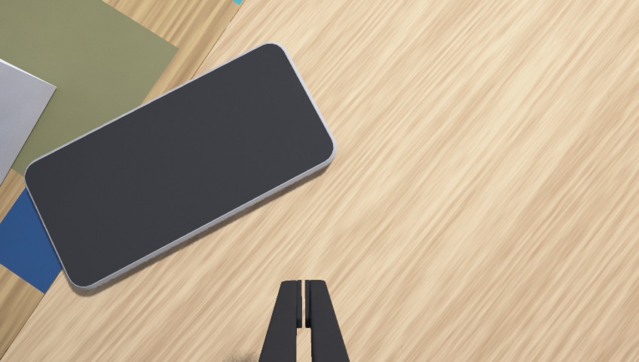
Query: In three-dimensional space, how far apart are point (88, 173) and the phone at pixel (178, 164)? Tell me briefly.
Result: Approximately 47mm.
Query: Judging from the image, how far is point (438, 187) from point (386, 88)? Tell me briefly.
Result: Roughly 62mm in a straight line.
Query: Looking at this photo, what's the depth of point (386, 88)? Tell me briefly.
Result: Point (386, 88) sits about 185mm away.
Query: Measure how far point (553, 162) and point (320, 7) are from each other. Tell me briefly.
Result: It's about 155mm.
